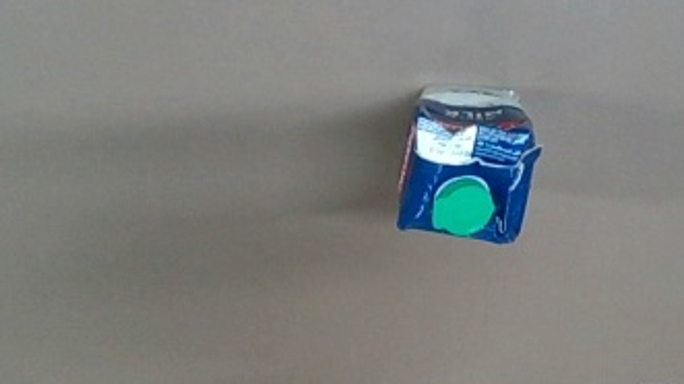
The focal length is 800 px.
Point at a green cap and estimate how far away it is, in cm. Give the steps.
Location: (461, 201)
Edges: (432, 206), (494, 206)
Apparent span = 494 − 432 = 62 px
Real span ≈ 3.4 cm
Distance from the camera = focal length × real span / apparent span = 800 × 3.4 / 62 = 43.9 cm
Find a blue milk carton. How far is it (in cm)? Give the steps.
Location: (472, 153)
Edges: (406, 151), (531, 171)
Apparent span = √((531 − 406)² + (171 − 151)²) = 127 px
Real span ≈ 6.9 cm
Distance from the camera = focal length × real span / apparent span = 800 × 6.9 / 127 = 43.5 cm
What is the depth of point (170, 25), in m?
0.62
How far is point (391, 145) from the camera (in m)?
0.64
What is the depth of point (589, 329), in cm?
66.0
